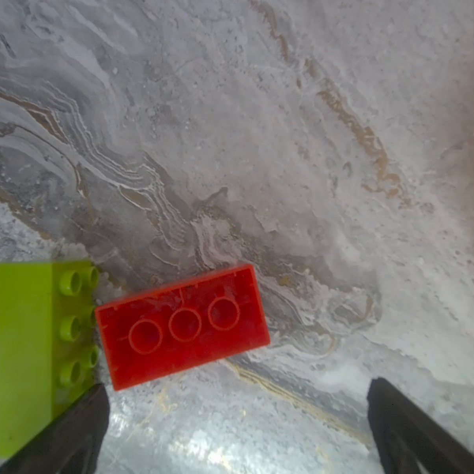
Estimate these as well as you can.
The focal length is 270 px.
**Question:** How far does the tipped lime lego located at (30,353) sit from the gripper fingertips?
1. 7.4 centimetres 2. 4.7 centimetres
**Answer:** 1. 7.4 centimetres

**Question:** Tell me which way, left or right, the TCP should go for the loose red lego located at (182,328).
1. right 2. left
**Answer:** 2. left

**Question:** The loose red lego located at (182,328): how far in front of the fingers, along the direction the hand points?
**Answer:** 2.1 centimetres

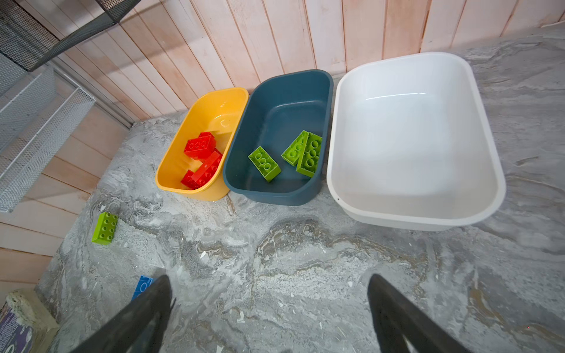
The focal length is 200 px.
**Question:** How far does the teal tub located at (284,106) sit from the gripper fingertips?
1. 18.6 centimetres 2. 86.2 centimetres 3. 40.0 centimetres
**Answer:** 3. 40.0 centimetres

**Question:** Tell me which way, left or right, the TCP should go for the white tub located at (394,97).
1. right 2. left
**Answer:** 1. right

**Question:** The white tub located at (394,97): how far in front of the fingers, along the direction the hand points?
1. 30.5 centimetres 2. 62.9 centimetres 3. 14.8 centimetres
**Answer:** 1. 30.5 centimetres

